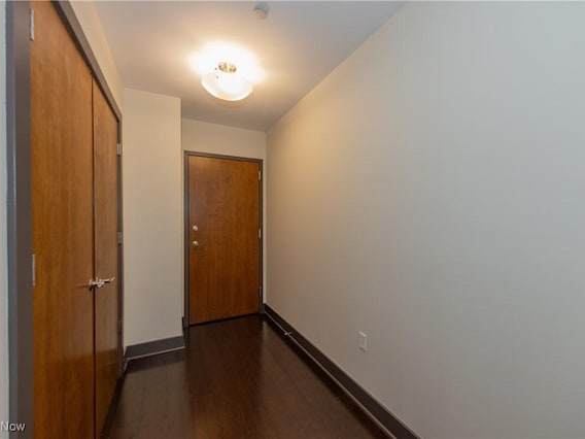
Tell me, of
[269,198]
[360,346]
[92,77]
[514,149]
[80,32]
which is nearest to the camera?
[514,149]

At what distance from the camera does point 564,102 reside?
0.85 meters

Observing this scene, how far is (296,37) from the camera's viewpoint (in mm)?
1689

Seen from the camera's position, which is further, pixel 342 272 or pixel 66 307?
pixel 342 272

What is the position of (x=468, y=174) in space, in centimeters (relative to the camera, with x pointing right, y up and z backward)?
(80, 20, -115)

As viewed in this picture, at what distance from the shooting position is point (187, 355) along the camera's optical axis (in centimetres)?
247

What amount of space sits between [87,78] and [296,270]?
2203mm

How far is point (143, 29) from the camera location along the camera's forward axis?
64.4 inches

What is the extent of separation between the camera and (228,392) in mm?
1936

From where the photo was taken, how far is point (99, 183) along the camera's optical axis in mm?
1559

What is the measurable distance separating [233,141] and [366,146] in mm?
2119

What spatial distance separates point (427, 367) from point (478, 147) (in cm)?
112

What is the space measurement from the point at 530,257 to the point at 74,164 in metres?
1.91

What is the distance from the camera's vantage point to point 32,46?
0.79 metres

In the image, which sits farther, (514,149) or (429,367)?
(429,367)

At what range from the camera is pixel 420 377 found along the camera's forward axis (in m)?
1.37

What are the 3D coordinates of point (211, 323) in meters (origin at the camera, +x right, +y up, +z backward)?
(-1.00, -1.29, -3.22)

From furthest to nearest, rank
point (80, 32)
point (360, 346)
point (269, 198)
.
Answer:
point (269, 198)
point (360, 346)
point (80, 32)

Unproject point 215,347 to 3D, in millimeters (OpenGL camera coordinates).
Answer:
(-766, -1289, -2598)

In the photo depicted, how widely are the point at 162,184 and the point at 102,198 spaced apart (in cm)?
91

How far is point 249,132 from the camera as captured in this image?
3.47 meters

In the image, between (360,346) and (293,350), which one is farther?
(293,350)

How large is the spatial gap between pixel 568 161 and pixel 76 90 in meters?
1.98
